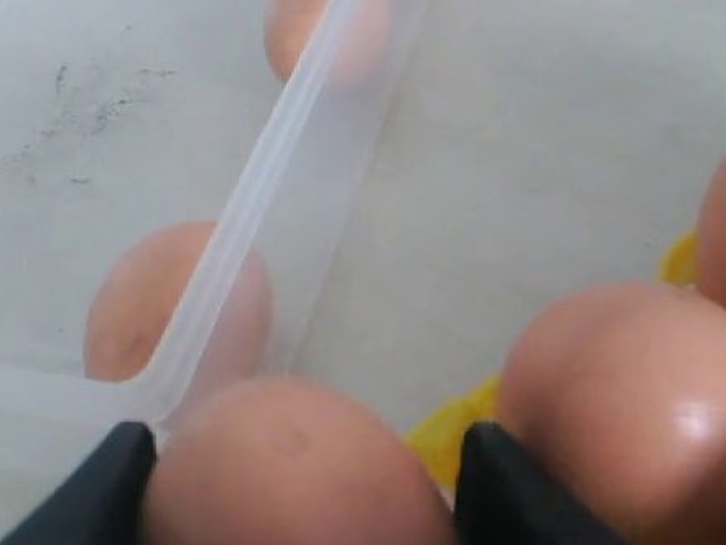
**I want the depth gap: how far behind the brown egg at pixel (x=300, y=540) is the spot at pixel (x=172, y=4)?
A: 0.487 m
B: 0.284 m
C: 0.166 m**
B

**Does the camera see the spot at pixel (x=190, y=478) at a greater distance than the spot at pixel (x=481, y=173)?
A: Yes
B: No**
B

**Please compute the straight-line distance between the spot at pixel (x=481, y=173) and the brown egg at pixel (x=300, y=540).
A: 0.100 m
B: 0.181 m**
B

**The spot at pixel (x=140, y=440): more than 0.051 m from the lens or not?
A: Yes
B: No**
A

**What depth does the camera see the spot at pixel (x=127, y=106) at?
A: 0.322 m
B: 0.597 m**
A

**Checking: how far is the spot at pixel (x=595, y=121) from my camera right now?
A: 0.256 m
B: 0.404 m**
A

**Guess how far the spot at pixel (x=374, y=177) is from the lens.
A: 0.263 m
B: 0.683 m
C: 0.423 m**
A

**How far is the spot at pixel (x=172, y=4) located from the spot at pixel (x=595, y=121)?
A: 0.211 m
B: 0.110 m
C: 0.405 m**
A

